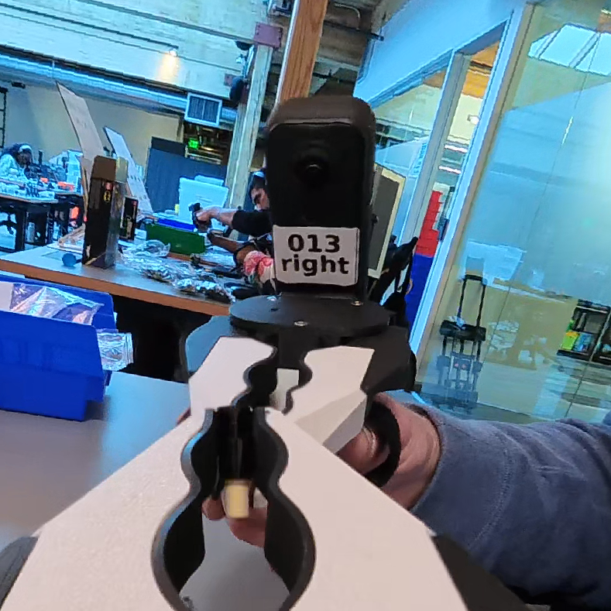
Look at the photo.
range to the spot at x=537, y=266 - 3668 millimeters.
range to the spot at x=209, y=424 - 121 millimeters.
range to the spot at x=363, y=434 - 237 millimeters.
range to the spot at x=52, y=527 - 87 millimeters.
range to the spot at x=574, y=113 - 3763 millimeters.
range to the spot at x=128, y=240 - 3129 millimeters.
